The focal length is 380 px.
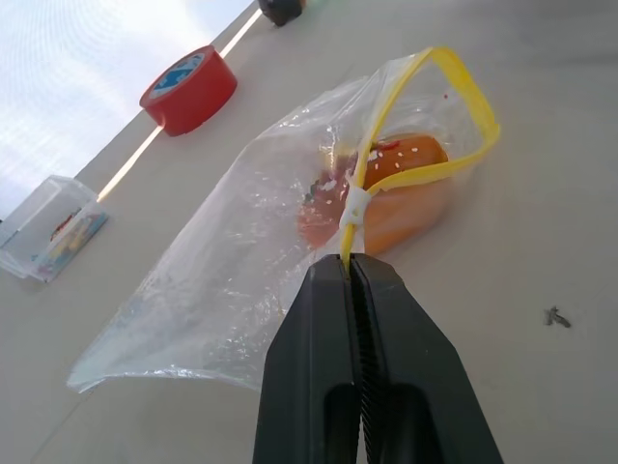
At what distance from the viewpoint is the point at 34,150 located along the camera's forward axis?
0.704 metres

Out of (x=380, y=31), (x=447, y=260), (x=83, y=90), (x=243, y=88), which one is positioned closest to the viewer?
(x=447, y=260)

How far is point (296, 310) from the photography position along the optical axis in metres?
0.074

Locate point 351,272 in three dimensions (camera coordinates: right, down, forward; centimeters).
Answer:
(1.0, 0.9, 9.0)

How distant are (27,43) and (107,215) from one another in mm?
463

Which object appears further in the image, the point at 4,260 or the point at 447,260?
the point at 4,260

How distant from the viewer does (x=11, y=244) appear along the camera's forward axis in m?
0.398

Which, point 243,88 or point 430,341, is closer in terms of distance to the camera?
point 430,341

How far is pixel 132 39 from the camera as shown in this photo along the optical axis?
2.501 feet

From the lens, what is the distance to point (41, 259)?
1.250 ft

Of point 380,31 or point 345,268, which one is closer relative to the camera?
point 345,268

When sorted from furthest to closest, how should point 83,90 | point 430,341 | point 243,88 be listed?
point 83,90 → point 243,88 → point 430,341

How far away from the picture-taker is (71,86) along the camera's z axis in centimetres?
71.4

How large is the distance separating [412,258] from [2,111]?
2.591 ft

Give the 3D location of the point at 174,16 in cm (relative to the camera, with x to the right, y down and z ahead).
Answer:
(-28.9, -47.0, 80.5)

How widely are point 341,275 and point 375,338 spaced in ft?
0.065

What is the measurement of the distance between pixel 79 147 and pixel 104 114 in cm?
8.3

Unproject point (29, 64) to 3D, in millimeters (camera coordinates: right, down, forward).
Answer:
(-491, -303, 659)

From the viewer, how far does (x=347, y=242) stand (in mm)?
98

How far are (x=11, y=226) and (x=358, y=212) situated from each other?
1.527 ft

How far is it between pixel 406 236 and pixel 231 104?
339 millimetres

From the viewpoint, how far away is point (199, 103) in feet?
1.492

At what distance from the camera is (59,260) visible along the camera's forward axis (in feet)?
1.293
